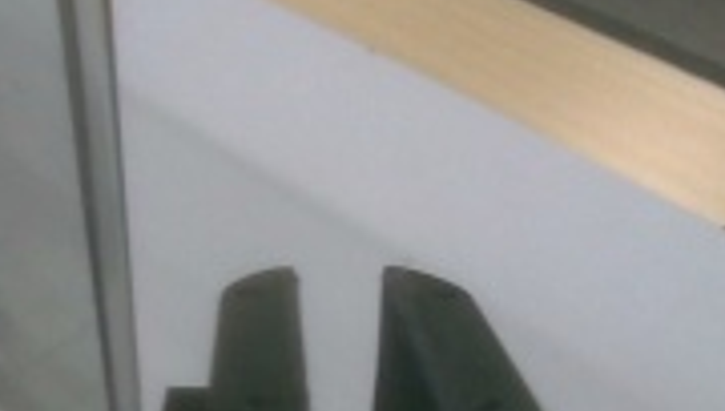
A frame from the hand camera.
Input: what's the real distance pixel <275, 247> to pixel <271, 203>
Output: approx 1.8 centimeters
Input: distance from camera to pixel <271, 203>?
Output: Its depth is about 26.7 centimeters.
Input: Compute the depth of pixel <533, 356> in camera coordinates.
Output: Estimated at 23.9 centimeters.
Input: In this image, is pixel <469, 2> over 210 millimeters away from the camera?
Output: yep
